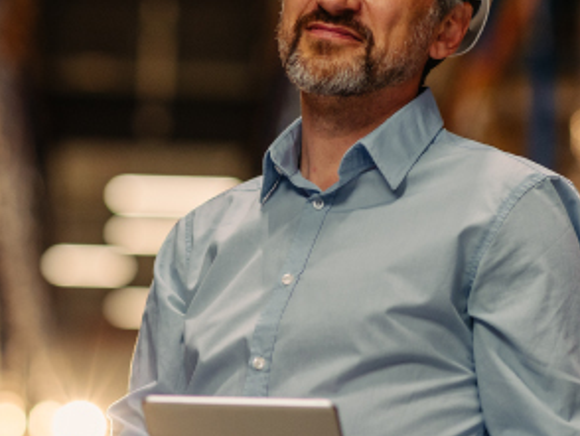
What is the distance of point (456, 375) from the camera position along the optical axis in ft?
6.69

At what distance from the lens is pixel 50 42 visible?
20.6m

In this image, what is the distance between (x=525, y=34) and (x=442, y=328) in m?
7.13

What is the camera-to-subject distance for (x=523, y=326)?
1.99 meters

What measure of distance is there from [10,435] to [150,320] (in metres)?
17.3

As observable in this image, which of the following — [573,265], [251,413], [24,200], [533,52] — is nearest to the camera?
[251,413]

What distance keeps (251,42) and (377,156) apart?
1811 centimetres

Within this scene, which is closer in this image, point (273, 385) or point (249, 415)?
point (249, 415)

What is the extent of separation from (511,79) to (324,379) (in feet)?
25.3

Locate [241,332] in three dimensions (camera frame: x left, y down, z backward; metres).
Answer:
(0.06, 0.14, -2.12)

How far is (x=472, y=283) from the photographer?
2.05 metres

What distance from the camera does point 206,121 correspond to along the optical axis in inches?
849

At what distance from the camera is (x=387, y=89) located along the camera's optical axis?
2.23m

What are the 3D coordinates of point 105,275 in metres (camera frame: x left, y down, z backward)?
(2.59, 0.80, -25.08)

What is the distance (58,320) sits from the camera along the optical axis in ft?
86.8

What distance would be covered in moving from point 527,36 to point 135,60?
1237 cm

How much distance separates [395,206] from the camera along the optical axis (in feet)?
7.02

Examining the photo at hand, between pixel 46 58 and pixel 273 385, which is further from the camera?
pixel 46 58

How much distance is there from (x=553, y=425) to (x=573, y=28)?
8049 mm

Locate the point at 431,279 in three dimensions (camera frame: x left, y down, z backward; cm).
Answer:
(-16, 7, -204)

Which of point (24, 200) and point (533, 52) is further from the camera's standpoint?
point (24, 200)

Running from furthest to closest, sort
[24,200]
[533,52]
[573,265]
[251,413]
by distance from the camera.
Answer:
[24,200]
[533,52]
[573,265]
[251,413]

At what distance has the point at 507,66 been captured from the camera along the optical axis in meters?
9.73
